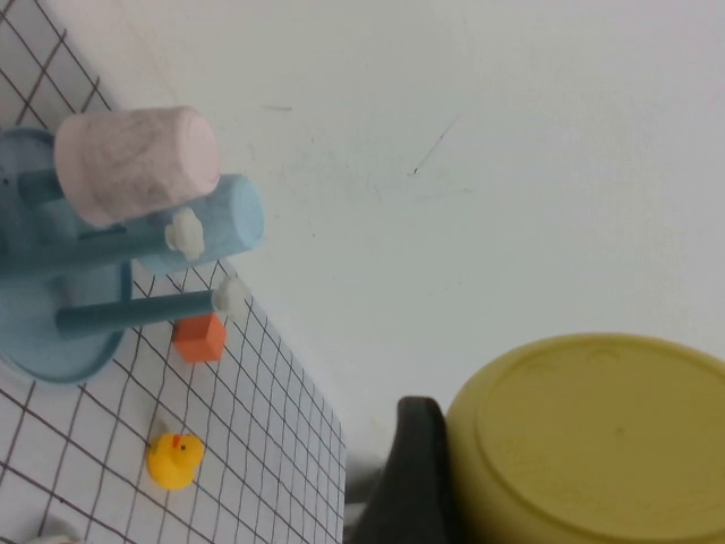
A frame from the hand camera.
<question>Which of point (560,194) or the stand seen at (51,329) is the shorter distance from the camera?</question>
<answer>Pretty sure it's the stand seen at (51,329).</answer>
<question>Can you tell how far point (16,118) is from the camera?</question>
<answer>The depth is 533 mm.</answer>
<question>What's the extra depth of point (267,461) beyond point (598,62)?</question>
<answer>About 223 mm further away.</answer>
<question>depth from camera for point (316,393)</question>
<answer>Roughly 1044 mm from the viewpoint.</answer>
